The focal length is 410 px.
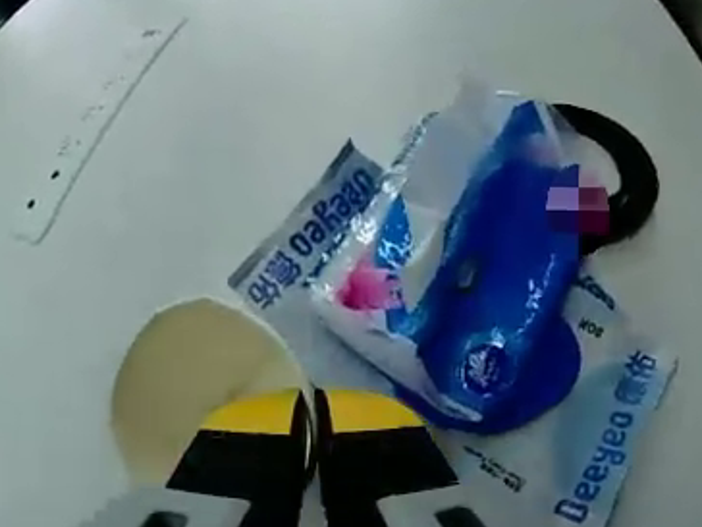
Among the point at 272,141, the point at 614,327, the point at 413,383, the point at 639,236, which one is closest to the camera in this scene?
the point at 413,383

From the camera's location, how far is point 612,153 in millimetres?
226

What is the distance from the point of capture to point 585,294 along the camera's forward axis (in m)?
0.184

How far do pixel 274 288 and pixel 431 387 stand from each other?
8.6cm

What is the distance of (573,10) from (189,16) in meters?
0.409

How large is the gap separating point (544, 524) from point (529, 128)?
0.594 ft

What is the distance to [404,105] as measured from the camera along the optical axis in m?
0.263

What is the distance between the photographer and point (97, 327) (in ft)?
0.689

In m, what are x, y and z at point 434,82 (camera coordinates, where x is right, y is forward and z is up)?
(0.064, 0.271, 0.129)

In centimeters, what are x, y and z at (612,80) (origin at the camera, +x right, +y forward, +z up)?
(22.2, 26.1, 14.0)

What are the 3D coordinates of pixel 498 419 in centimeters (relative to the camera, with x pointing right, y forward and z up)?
(6.5, 16.2, -6.9)

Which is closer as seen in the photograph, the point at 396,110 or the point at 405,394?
the point at 405,394

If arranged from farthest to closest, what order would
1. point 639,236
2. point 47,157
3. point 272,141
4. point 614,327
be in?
point 47,157 → point 272,141 → point 639,236 → point 614,327

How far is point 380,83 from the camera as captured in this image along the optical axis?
27.5cm

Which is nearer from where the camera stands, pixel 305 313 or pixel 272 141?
pixel 305 313

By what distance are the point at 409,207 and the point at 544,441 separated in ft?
0.408

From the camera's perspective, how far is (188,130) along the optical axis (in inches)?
10.75

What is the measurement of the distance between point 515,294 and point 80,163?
12.80 inches

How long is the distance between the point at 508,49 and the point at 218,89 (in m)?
0.240

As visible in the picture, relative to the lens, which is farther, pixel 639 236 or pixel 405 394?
pixel 639 236

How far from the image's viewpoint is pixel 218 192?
0.803 ft

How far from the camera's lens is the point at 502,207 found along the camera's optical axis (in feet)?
0.577

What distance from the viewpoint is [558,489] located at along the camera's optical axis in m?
0.146
